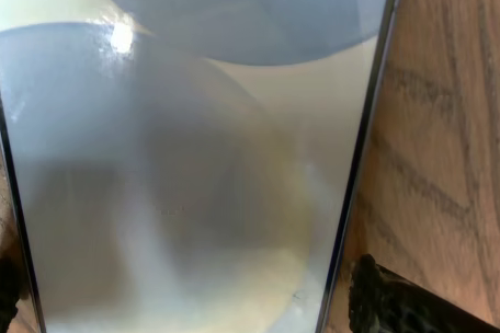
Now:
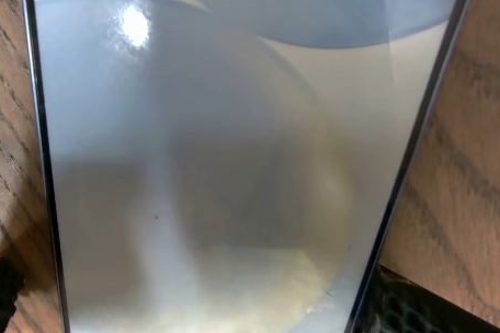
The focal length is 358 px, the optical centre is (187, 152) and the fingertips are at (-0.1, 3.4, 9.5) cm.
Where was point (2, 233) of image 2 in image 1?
out of view
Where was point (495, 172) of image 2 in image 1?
[431, 170]
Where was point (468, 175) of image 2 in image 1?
[407, 175]
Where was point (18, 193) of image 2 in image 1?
out of view
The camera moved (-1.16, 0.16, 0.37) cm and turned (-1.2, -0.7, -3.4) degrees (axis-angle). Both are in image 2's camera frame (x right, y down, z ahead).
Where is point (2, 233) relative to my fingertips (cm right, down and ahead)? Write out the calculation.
Same point in image 1: out of view, so can't triangulate
Depth by eye ≈ 9.3 cm
Right of the camera = (x - centre x) * depth / focal length = (2 - 187) * 9.3 / 358 = -4.8 cm
Down from the camera = (y - centre y) * depth / focal length = (233 - 152) * 9.3 / 358 = 2.1 cm
Offset = (right, down, depth) - fingertips = (-4.8, 2.1, 9.3) - (-0.1, 3.4, 9.5) = (-4.7, -1.3, -0.2) cm
Would the fingertips close on that exact spot? maybe
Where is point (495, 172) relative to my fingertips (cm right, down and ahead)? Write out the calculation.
Same point in image 1: (431, 170)
Lens distortion: small
Without the rotation = (431, 170) rotated by (1.2, 0.7, 3.4) degrees = (436, 177)
Shift in x = 436 - 495 = -59 px
Pixels from centre = 436 - 187 = 249 px
Depth = (focal length * move right - pixels from centre * move ahead) / shift = (358 * (-1.16) - 249 * 0.37) / (-59) = (-415.28 - 92.13) / (-59) = -507.41 / (-59) = 8.6 cm
Right of the camera = (x - centre x) * depth / focal length = (495 - 187) * 8.6 / 358 = 7.4 cm
Down from the camera = (y - centre y) * depth / focal length = (172 - 152) * 8.6 / 358 = 0.5 cm
Offset = (right, down, depth) - fingertips = (7.4, 0.5, 8.6) - (-0.1, 3.4, 9.5) = (7.5, -2.9, -0.9) cm
Would the fingertips close on that exact spot? no
